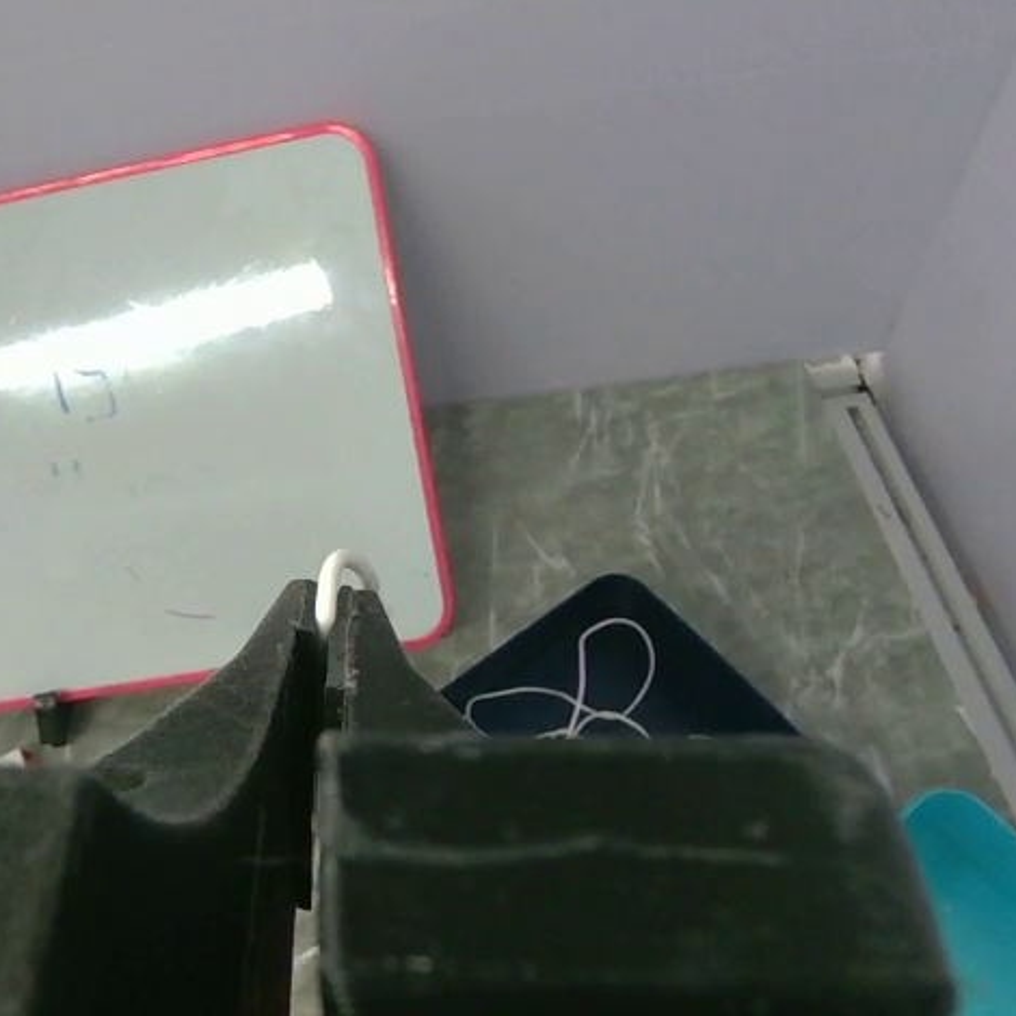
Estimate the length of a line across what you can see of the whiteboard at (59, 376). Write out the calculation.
Physical span ≈ 29.5 cm
Edge pixels: (26, 188), (115, 688)
Span in pixels = √((115 - 26)² + (688 - 188)²) = 508 px
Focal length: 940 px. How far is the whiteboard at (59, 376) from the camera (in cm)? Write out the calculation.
Distance = focal length · physical span / span in pixels = 940 · 29.5 / 508 = 54.6 cm
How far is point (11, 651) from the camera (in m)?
0.57
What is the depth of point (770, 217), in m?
0.57
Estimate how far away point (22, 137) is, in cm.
50.4
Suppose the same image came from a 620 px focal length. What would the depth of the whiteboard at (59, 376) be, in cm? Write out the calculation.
Distance = focal length · physical span / span in pixels = 620 · 29.5 / 508 = 36.0 cm
